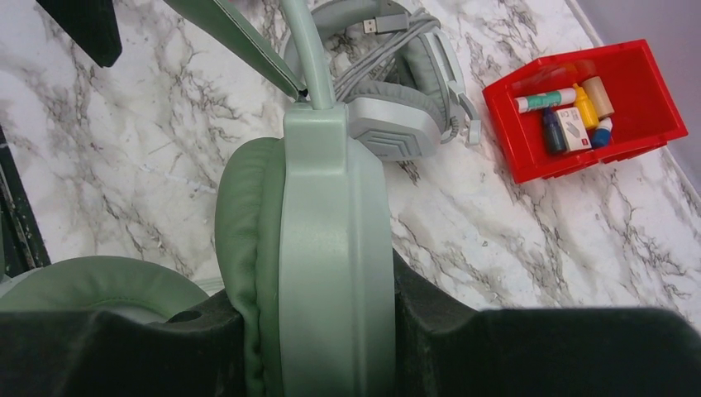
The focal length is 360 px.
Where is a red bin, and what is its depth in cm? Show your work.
Pixel: (646, 119)
Edges: (497, 135), (664, 82)
Apparent size = sqrt((664 - 497)**2 + (135 - 82)**2) = 175 px
True size ~ 18.8 cm
Distance from the camera = focal length * true size / apparent size = 360 * 18.8 / 175 = 38.7 cm
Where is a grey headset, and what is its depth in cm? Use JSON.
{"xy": [405, 113], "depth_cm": 32.4}
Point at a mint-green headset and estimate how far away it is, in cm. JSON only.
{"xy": [302, 241], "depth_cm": 8.0}
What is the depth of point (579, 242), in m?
0.42
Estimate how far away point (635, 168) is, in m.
0.46
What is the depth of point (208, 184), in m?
0.39
